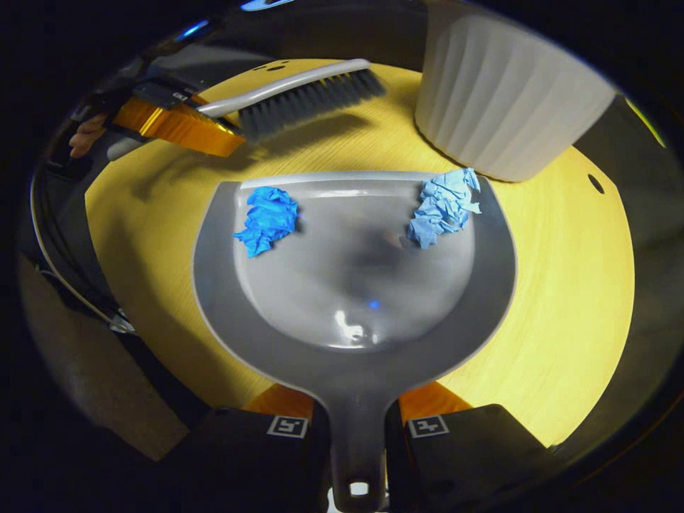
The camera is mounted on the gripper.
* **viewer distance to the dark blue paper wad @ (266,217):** 15.8 centimeters.
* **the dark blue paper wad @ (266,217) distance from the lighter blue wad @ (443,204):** 12.8 centimeters.
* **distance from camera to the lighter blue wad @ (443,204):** 14.9 centimeters.
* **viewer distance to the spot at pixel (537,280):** 14.8 centimeters.
